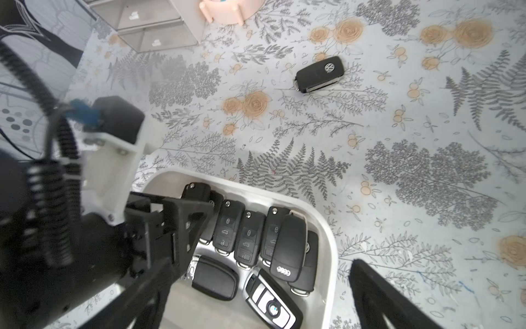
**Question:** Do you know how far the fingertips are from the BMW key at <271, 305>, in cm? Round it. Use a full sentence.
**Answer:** The BMW key at <271, 305> sits 16 cm from the gripper's fingertips.

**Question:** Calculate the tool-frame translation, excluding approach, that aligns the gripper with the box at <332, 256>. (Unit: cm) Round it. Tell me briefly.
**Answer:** Move 6 cm to the right and 6 cm down.

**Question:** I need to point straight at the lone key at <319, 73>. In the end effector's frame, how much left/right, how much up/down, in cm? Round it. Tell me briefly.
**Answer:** Go 8 cm to the right and 8 cm up.

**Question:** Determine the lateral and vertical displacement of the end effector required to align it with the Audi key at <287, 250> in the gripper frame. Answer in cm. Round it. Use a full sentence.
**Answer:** Move the gripper 3 cm to the right and 8 cm down.

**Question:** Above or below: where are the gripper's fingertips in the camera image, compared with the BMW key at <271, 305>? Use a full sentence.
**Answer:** The gripper's fingertips appear above the BMW key at <271, 305> in the camera image.

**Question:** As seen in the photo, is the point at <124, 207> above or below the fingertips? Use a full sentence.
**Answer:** The point at <124, 207> appears above the fingertips in the photo.

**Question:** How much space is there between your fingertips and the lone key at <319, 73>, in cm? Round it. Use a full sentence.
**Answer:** The lone key at <319, 73> lies roughly 25 cm from the fingertips.

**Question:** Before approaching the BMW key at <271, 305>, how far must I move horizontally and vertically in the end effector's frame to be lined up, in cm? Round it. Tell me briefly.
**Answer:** Move 1 cm to the right and 15 cm down.

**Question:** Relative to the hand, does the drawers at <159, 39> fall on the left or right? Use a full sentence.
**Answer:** To center on the drawers at <159, 39>, the arm must translate left.

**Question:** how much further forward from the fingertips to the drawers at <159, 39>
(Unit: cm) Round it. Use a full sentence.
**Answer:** Counting only the direction the gripper points, the drawers at <159, 39> are ahead of the jaw tips by 35 cm.

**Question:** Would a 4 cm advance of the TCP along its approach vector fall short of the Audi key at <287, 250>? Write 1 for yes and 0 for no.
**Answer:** 1

